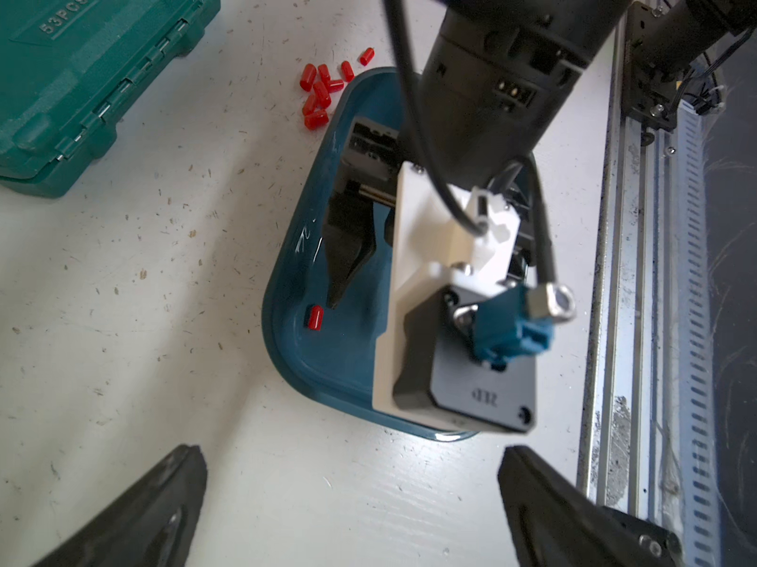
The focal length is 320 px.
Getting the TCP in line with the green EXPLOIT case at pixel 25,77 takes 21 centimetres to the left and 11 centimetres up.
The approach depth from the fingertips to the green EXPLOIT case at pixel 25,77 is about 17 centimetres.
